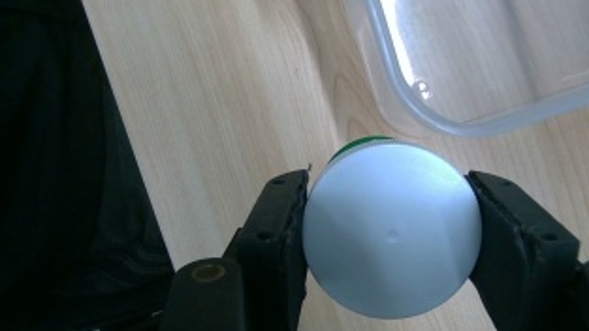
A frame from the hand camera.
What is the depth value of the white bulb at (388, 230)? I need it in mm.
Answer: 84 millimeters
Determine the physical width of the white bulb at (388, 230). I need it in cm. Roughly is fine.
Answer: 4 centimeters
